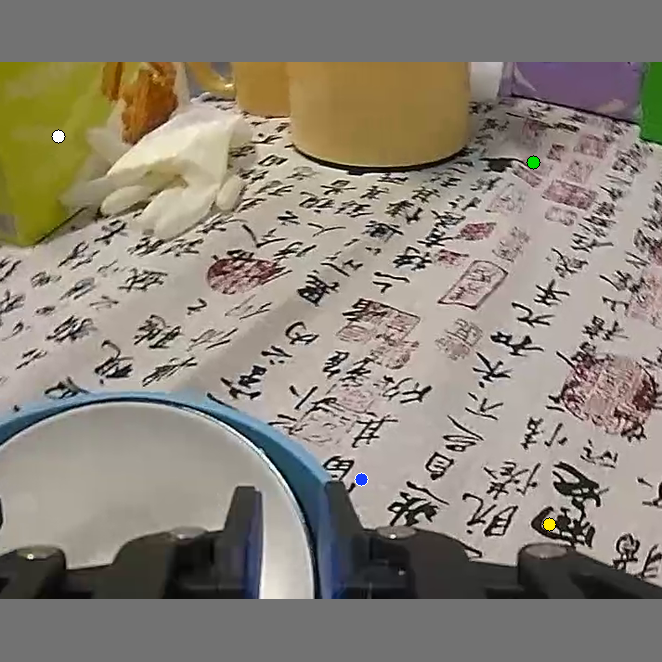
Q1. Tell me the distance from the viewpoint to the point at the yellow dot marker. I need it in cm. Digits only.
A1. 25.0

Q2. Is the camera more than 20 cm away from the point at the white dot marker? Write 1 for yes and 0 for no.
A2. 1

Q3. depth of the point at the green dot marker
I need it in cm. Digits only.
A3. 50.9

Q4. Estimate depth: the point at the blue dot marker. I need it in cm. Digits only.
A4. 27.5

